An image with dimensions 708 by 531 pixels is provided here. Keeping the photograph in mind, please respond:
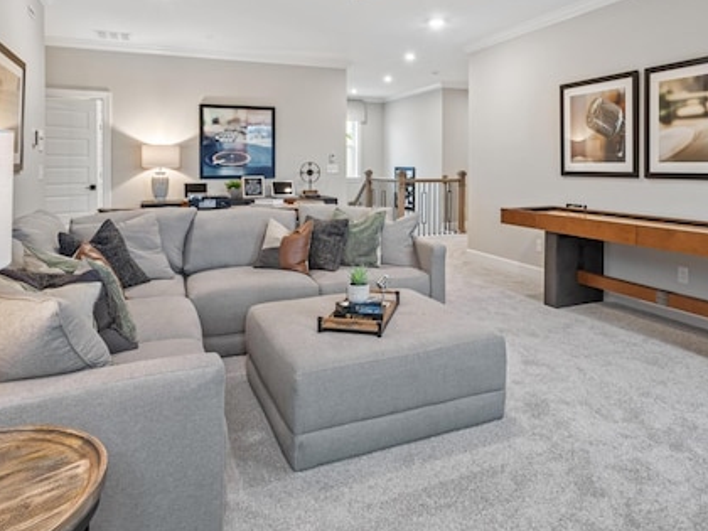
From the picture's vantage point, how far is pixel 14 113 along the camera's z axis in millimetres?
4244

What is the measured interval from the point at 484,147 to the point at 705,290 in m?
3.06

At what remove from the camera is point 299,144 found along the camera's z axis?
25.1ft

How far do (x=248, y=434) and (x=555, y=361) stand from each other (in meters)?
1.81

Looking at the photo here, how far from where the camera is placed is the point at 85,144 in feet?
22.4

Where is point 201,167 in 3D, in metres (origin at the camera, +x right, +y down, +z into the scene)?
(-1.82, -1.19, 7.29)

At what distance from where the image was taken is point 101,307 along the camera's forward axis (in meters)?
2.33

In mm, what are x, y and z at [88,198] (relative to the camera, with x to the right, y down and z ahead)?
(-2945, -769, 6907)

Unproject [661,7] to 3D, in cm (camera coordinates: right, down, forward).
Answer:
(228, -191, 407)

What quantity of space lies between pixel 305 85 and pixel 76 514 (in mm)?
6994

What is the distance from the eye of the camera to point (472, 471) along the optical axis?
7.30 feet

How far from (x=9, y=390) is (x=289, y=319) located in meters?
1.36

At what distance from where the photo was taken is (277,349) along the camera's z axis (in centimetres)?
248

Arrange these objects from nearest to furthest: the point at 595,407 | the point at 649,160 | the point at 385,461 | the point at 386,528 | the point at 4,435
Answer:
the point at 4,435 → the point at 386,528 → the point at 385,461 → the point at 595,407 → the point at 649,160

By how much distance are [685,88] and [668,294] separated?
148 centimetres

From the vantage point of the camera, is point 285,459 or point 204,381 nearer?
point 204,381

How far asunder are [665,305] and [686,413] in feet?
4.94

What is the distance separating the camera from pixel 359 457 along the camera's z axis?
93.0 inches

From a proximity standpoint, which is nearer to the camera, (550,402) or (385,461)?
(385,461)

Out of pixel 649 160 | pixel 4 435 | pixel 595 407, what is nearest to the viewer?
pixel 4 435

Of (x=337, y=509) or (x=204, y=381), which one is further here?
(x=337, y=509)

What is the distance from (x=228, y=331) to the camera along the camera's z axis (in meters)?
3.62

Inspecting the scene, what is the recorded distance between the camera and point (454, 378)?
2.46 m
